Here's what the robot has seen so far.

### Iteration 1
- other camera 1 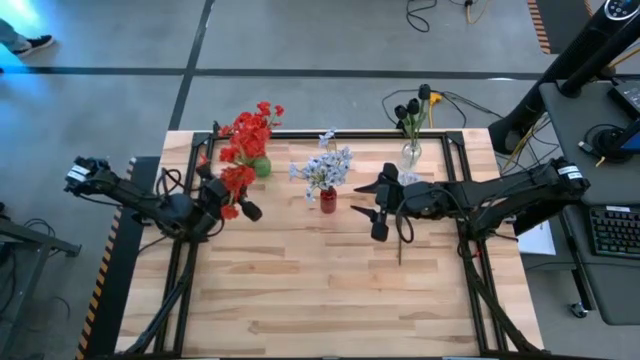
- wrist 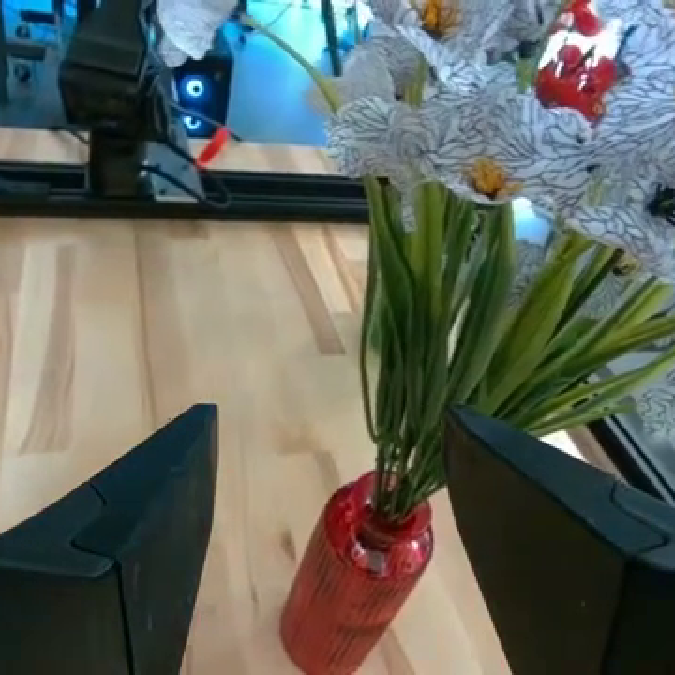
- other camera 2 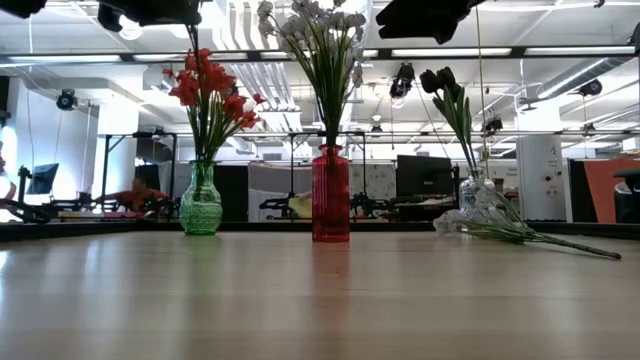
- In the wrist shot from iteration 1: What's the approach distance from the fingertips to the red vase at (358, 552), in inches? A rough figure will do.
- Around 4 inches to go.

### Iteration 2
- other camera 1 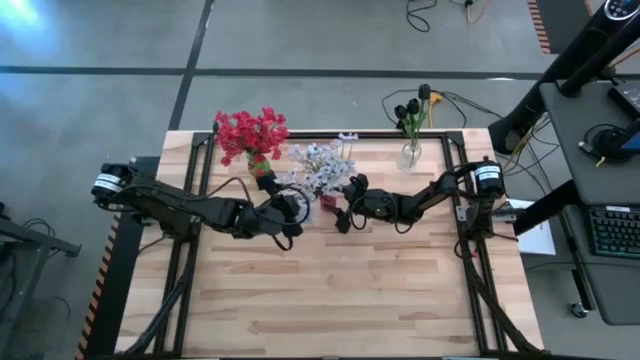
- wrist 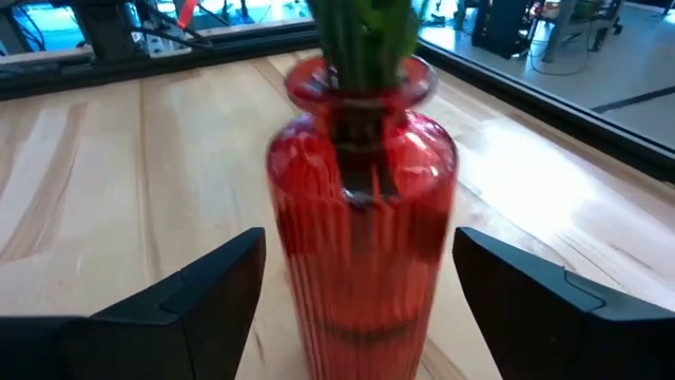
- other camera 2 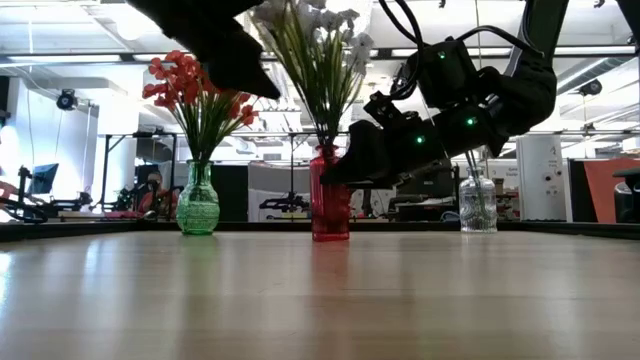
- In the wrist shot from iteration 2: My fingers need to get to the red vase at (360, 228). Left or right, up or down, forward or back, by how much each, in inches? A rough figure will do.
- To get to the red vase at (360, 228): 0 inches to the left, 1 inch up and 1 inch back.
